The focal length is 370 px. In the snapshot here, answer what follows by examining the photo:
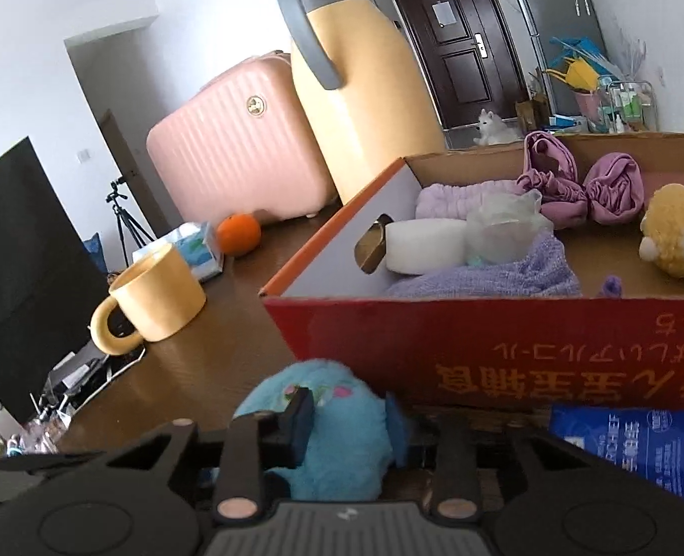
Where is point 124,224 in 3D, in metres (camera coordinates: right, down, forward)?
(-1.615, -0.427, 2.443)

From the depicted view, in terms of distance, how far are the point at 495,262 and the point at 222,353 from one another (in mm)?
231

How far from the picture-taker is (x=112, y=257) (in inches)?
96.23

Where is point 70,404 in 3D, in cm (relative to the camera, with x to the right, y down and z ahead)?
(-30.1, 13.1, 31.3)

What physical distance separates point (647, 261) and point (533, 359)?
0.146 meters

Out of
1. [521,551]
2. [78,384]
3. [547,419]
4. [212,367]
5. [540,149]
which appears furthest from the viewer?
[78,384]

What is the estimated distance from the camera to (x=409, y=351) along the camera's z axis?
0.163m

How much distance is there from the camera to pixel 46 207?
15.88 inches

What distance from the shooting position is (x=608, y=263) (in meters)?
0.204

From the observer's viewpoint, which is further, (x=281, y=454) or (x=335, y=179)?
(x=335, y=179)

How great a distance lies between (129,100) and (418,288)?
14.637ft

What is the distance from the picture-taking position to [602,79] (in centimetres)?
150.2

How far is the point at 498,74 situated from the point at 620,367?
4.645m

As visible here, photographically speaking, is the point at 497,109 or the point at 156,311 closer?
the point at 156,311

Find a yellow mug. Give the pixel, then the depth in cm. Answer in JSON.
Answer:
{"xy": [158, 295], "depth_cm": 36.7}

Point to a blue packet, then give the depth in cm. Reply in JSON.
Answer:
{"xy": [645, 446], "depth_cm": 9.0}

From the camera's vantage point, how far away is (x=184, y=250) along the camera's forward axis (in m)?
0.463

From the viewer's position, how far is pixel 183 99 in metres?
3.089

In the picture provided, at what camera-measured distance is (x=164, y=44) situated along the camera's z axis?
2.790m

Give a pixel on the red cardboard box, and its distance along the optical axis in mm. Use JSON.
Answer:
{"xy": [524, 350], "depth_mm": 131}
